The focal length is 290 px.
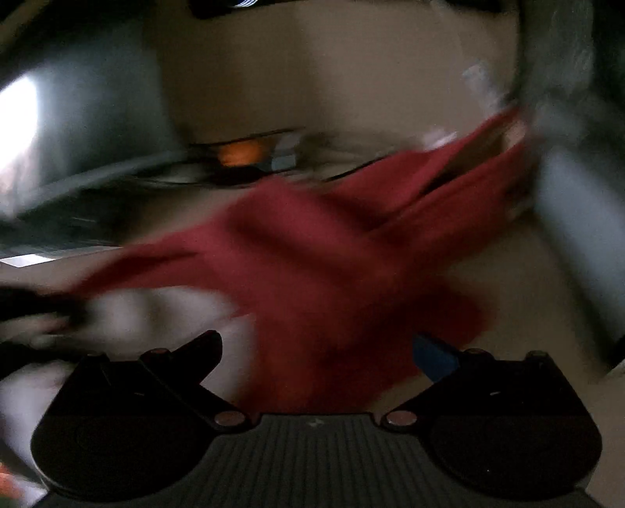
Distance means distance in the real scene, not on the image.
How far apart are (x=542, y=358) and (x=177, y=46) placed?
0.552 m

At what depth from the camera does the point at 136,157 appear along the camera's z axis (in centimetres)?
36.3

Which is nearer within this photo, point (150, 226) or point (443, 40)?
point (443, 40)

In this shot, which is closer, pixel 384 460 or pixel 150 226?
pixel 384 460

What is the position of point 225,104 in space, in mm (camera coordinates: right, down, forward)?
(-135, -269, 403)

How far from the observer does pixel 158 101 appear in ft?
1.045

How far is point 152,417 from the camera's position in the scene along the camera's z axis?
0.054 m

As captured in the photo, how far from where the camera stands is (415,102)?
1.215 feet

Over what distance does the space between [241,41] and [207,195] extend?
10.19 inches

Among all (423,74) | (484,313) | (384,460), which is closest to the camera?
(384,460)

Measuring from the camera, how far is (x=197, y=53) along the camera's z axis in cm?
34.0

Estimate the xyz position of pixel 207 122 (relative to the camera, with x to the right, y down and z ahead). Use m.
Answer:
(-0.172, -0.251, 0.424)

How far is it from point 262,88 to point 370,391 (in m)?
0.430

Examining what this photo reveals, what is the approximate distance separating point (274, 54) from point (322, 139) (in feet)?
0.521

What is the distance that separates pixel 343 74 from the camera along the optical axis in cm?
35.8

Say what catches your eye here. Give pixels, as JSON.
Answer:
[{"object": "red garment", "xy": [324, 274]}]

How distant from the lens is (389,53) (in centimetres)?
32.5

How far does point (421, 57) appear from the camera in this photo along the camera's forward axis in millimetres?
320
